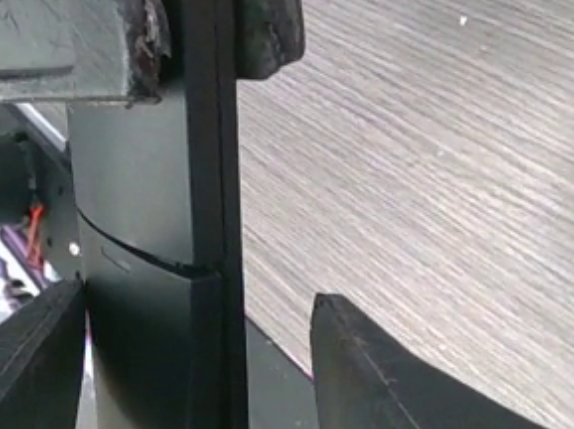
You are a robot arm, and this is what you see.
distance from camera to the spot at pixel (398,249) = 321 millimetres
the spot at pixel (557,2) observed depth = 265 millimetres
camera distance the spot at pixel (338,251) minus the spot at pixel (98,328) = 207 millimetres
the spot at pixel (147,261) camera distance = 116 millimetres
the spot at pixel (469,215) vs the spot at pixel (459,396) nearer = The spot at pixel (459,396)
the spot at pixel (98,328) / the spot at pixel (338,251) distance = 215 millimetres
